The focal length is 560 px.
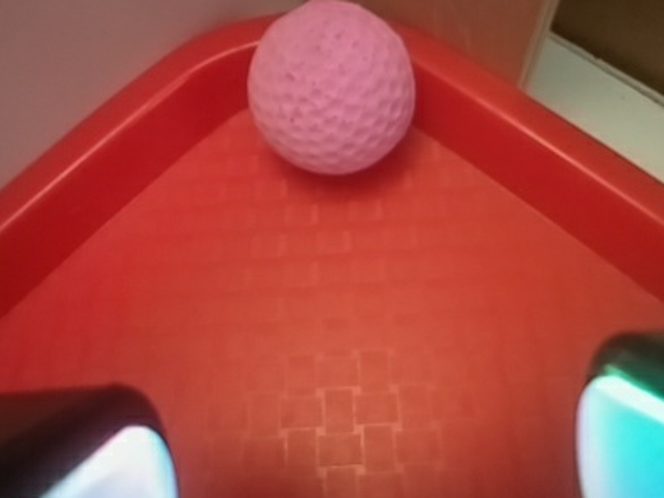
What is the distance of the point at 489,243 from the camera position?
0.137 meters

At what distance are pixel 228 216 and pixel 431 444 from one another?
75 millimetres

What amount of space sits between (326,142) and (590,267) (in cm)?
7.1

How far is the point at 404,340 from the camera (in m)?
0.130

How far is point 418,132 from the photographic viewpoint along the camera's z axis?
5.98 inches

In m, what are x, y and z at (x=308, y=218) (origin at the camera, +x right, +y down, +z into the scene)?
(-0.006, -0.008, 0.145)

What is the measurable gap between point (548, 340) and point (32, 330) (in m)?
0.123

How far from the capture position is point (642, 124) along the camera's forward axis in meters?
0.151

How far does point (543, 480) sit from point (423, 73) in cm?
10.1

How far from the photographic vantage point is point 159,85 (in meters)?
0.149

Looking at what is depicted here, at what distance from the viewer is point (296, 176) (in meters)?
0.150

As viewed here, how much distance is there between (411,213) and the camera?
0.143 m

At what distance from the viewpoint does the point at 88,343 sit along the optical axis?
0.446ft

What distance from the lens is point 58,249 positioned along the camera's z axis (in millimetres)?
144

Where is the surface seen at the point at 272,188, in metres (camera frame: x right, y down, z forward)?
(-0.016, -0.016, 0.149)

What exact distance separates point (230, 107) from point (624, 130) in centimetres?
11.3

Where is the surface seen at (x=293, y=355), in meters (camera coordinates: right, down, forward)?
(-0.009, 0.025, 0.131)

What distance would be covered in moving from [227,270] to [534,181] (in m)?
0.080
